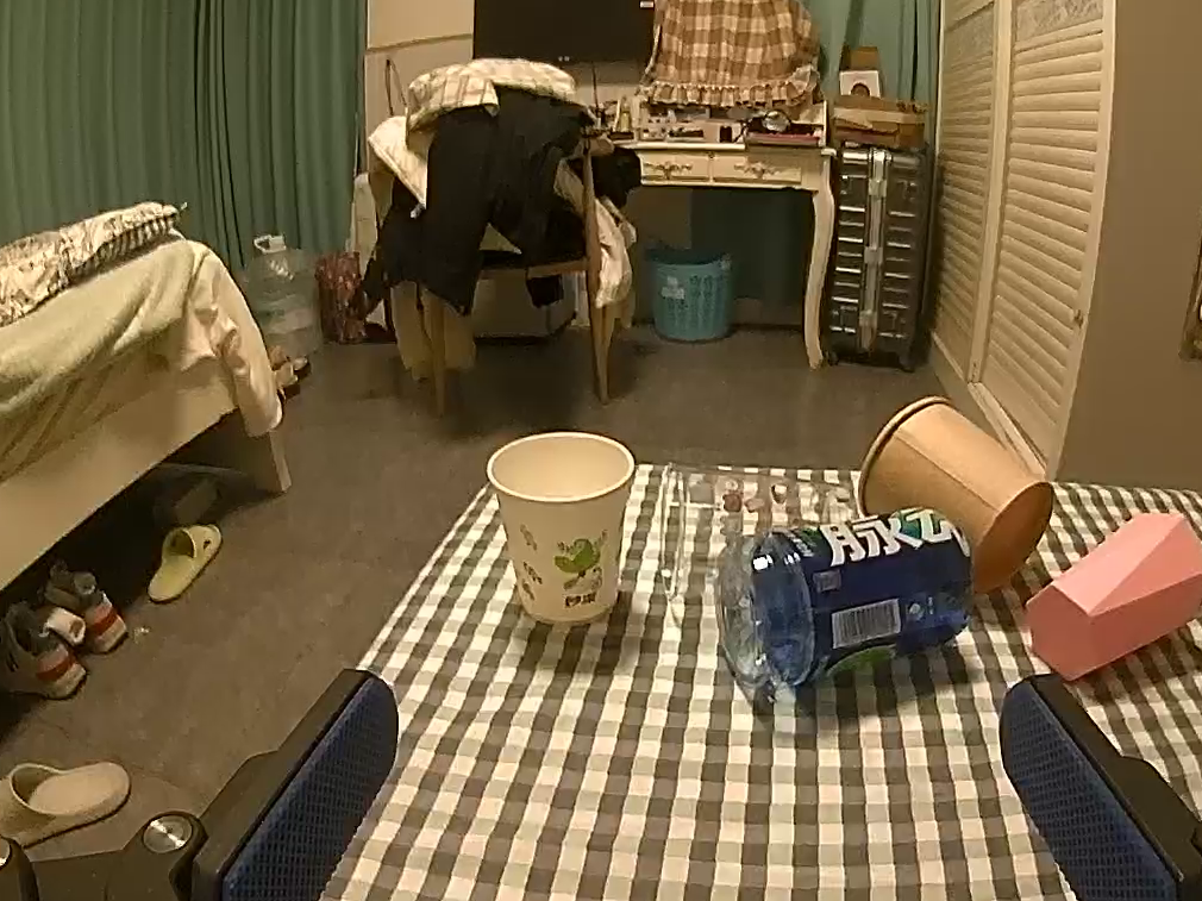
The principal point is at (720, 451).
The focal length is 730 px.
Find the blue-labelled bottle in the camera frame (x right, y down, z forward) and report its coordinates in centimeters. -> (4.8, 5.5, 29.8)
